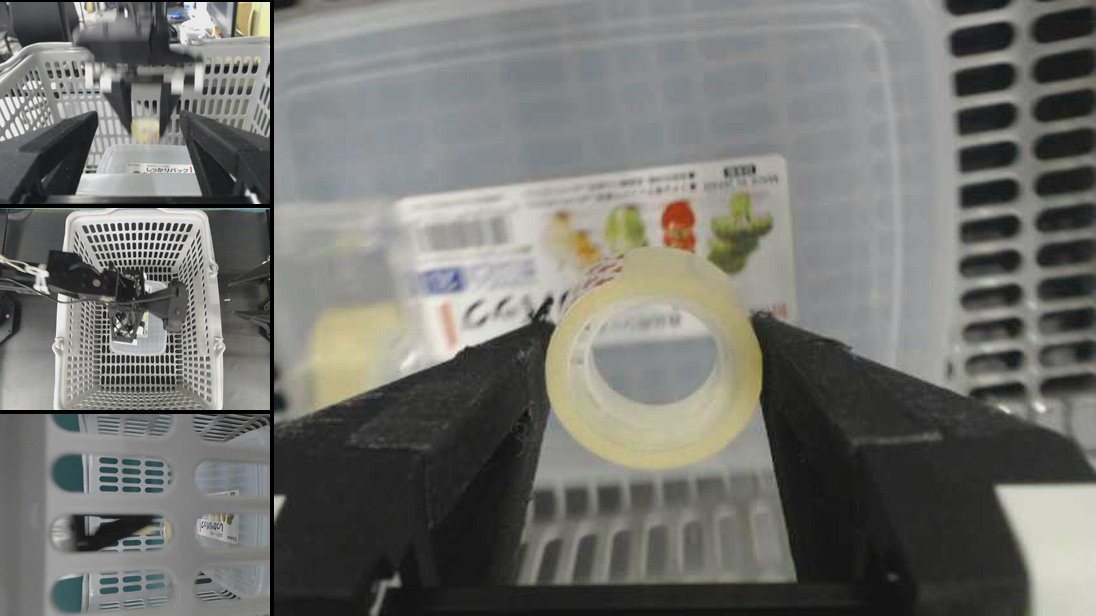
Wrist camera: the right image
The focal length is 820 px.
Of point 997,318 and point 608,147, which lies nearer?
point 608,147

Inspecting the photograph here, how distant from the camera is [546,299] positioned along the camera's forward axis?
253 mm

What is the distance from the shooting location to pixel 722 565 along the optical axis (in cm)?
33.4

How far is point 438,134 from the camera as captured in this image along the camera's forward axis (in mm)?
238

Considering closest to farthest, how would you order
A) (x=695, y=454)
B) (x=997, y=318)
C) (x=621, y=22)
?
1. (x=695, y=454)
2. (x=621, y=22)
3. (x=997, y=318)

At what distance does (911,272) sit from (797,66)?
7.1 cm

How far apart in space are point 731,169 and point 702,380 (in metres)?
0.07

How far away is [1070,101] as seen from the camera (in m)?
0.30

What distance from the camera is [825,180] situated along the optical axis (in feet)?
0.78

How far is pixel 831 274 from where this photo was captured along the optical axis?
0.25m

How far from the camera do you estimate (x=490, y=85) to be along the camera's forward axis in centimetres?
23.3

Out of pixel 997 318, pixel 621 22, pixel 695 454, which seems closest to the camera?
pixel 695 454

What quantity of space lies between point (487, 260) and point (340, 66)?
69 millimetres

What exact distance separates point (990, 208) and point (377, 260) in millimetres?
227

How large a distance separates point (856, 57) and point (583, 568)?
231mm

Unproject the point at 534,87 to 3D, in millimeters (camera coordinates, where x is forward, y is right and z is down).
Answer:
(232, -39, -61)

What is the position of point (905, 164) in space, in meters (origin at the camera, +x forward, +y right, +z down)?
(0.236, 0.068, -0.040)

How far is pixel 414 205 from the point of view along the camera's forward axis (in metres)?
0.24

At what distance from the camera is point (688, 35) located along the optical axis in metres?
0.23

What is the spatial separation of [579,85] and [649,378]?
94 mm

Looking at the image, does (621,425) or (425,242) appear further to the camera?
(425,242)

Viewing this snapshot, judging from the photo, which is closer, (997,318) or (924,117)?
(924,117)

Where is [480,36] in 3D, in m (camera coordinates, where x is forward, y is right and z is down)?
(0.228, -0.053, -0.075)
